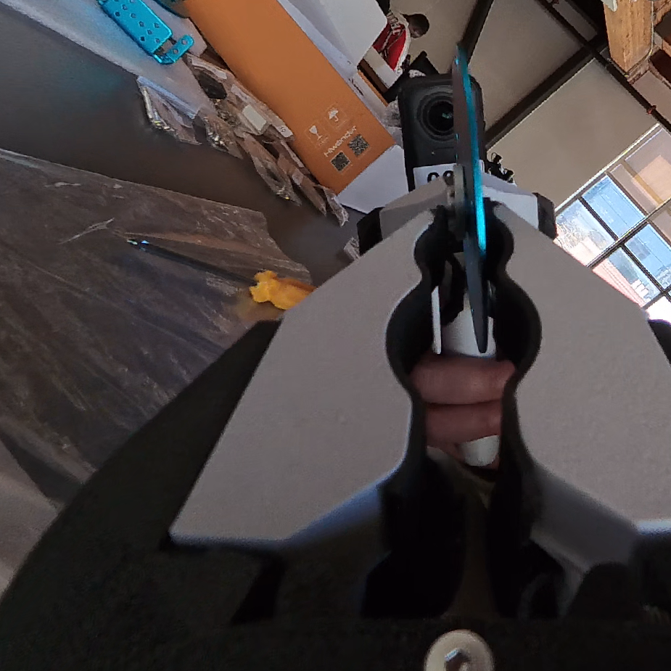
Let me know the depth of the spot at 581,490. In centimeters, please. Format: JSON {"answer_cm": 6.6}
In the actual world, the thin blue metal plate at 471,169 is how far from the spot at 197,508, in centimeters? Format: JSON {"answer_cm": 8.6}
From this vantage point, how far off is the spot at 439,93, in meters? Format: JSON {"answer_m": 0.290}
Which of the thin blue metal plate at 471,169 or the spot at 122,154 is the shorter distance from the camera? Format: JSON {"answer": "thin blue metal plate at 471,169"}
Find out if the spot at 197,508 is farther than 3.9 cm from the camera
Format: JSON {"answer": true}
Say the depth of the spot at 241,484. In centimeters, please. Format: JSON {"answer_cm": 7.6}
